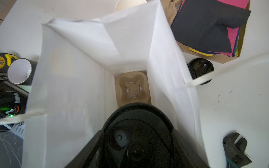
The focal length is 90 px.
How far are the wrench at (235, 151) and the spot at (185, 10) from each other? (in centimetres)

44.4 centimeters

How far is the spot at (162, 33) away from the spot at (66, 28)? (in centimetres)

9.9 centimeters

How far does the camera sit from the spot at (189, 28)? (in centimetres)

29.1 centimeters

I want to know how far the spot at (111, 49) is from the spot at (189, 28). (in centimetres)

27.4 centimeters

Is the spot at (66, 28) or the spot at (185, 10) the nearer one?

the spot at (66, 28)

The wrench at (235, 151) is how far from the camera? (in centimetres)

28.9 centimeters

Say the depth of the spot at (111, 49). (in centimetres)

13.7 centimeters

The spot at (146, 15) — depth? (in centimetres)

9.9 centimeters

